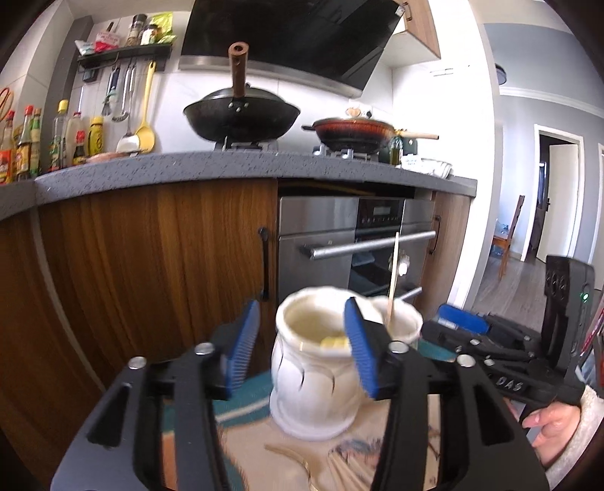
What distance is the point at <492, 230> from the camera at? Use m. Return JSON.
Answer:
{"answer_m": 0.944}
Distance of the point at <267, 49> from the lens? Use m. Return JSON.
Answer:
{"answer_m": 0.681}
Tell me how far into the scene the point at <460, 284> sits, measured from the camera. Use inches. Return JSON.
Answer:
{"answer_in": 40.2}
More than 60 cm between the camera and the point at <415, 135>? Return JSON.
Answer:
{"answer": true}
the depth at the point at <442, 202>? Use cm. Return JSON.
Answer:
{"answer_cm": 75.0}
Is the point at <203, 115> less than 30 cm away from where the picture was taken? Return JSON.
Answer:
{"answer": false}
